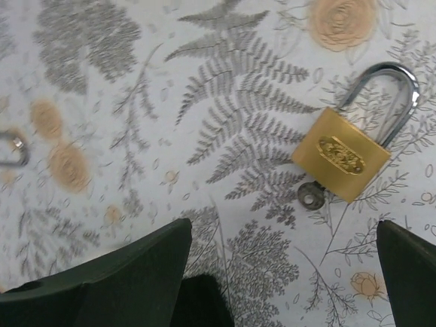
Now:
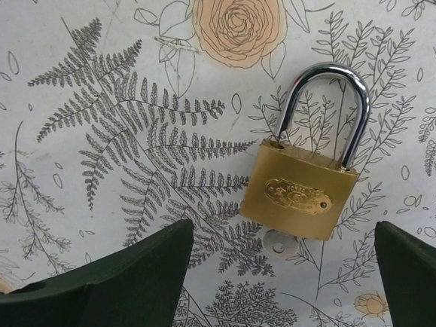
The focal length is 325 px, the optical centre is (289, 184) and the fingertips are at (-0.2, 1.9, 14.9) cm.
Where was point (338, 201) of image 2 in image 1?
[370, 171]
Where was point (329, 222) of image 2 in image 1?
[357, 187]
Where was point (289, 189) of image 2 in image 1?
[336, 147]
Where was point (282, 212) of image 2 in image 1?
[324, 164]
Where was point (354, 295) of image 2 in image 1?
[354, 270]
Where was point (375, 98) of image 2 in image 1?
[423, 102]
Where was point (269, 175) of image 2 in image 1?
[324, 132]
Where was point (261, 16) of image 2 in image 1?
[358, 18]
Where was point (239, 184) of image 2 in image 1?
[296, 139]
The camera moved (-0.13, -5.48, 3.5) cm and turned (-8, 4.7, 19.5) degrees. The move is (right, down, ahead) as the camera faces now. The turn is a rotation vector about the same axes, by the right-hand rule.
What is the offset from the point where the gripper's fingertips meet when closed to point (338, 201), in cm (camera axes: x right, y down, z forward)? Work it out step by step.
In image 1: (370, 171)
Lens distortion: small
With the camera's turn undone = (370, 171) rotated by (8, -4.7, -19.5) degrees = (327, 104)
Disparity in y = 104 - 201 = -97 px
Pixels from centre = 104 - 184 = -80 px
Depth = (focal length × move down - pixels from centre × move ahead) / disparity = (325 × (-5.48) - (-80) × 3.5) / (-97) = (-1781 - (-280)) / (-97) = -1501 / (-97) = 15.5 cm
Right of the camera = (x - centre x) × depth / focal length = (338 - 289) × 15.5 / 325 = 2.3 cm
Down from the camera = (y - centre y) × depth / focal length = (201 - 184) × 15.5 / 325 = 0.8 cm
Offset = (right, down, depth) - fingertips = (2.3, 0.8, 15.5) - (-0.2, 1.9, 14.9) = (2.5, -1.1, 0.6) cm
Would the fingertips close on that exact spot? maybe
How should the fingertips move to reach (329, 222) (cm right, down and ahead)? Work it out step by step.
In image 1: (357, 187)
Lens distortion: small
With the camera's turn undone = (357, 187) rotated by (8, -4.7, -19.5) degrees = (320, 124)
Disparity in y = 124 - 222 = -98 px
Pixels from centre = 124 - 184 = -60 px
Depth = (focal length × move down - pixels from centre × move ahead) / disparity = (325 × (-5.48) - (-60) × 3.5) / (-98) = (-1781 - (-210)) / (-98) = -1571 / (-98) = 16.0 cm
Right of the camera = (x - centre x) × depth / focal length = (329 - 289) × 16.0 / 325 = 2.0 cm
Down from the camera = (y - centre y) × depth / focal length = (222 - 184) × 16.0 / 325 = 1.9 cm
Offset = (right, down, depth) - fingertips = (2.0, 1.9, 16.0) - (-0.2, 1.9, 14.9) = (2.2, 0.0, 1.1) cm
Would the fingertips close on that exact spot? maybe
